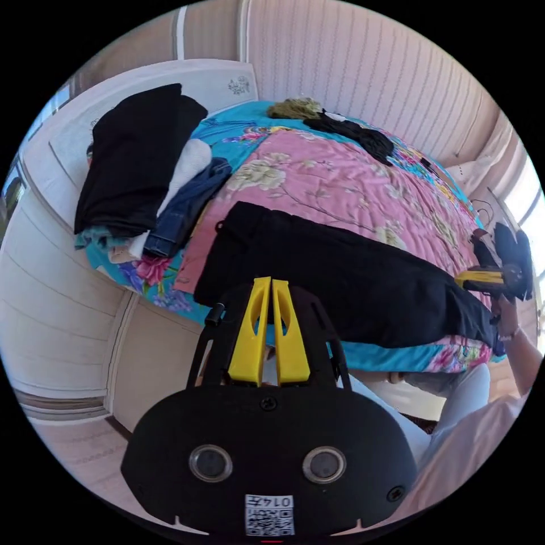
Using depth, how far is the surface at (x=212, y=252) from the pink quilt located at (x=352, y=181)? Give it in millimeters. No need to be exact. Answer: about 465 mm
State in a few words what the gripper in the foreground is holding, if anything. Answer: Nothing visible between its fingers
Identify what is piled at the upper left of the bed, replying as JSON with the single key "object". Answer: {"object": "stack of folded clothes"}
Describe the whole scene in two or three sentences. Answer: A fisheye view shows a bed with pink and blue floral bedding in a light-coloured room. Folded clothes are piled on one side, a pair of black trousers is laid out across the front, and more dark and olive clothing lies at the far side. A black gripper with yellow fingers is in the foreground, and a person at the right is using another similar gripper.
Where along the depth axis is the surface at (x=165, y=264), counting from the camera? Give it in millimeters. No need to be exact. Answer: about 292 mm
what is distance of the pink quilt located at (x=352, y=181) to the camera
Give it in millimeters. No need to be exact. Answer: about 414 mm
